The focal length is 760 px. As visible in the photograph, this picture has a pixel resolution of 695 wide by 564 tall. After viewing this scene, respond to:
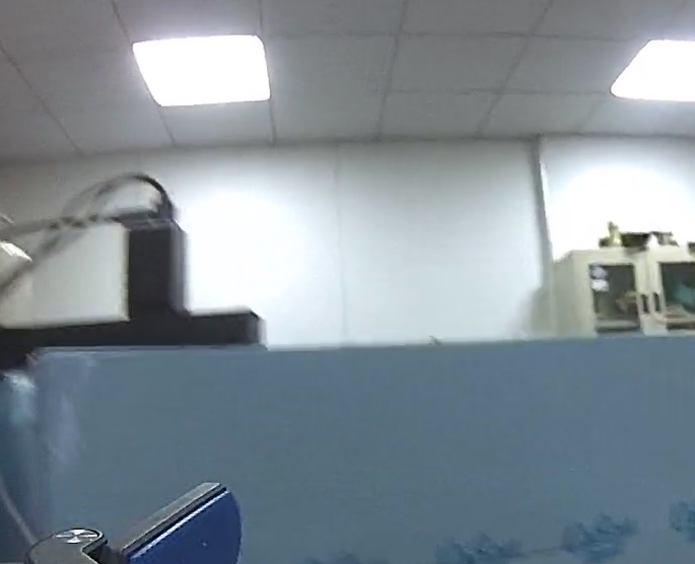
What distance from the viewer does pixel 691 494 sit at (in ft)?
1.578

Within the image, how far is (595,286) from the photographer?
371.7cm

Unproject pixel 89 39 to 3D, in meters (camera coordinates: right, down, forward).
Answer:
(-1.158, -1.046, 3.063)

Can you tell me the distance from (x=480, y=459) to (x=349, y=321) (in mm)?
3570

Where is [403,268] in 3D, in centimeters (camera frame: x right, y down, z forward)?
(30.1, -7.4, 409.7)

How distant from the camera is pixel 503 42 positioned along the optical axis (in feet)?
10.619

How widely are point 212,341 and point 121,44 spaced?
2.985m

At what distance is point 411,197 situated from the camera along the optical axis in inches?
165.52

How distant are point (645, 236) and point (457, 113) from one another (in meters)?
1.218

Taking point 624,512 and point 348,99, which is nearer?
point 624,512

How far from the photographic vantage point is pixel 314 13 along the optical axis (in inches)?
117.68

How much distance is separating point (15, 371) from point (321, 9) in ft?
9.135

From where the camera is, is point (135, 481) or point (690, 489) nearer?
point (135, 481)

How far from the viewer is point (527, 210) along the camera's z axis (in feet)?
13.726

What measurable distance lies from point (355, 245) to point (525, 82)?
1.259m

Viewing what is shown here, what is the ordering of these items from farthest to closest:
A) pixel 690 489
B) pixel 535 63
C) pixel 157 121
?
pixel 157 121, pixel 535 63, pixel 690 489

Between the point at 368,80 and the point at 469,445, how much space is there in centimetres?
332.0

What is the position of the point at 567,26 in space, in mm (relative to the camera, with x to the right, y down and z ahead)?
(932, -1132, 3087)

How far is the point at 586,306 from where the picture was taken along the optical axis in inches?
145.96

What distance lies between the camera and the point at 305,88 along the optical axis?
3658 millimetres

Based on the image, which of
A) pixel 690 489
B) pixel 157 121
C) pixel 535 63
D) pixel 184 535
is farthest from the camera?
pixel 157 121

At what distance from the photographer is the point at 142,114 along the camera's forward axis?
3.819 meters

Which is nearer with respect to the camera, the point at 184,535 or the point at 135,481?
the point at 184,535
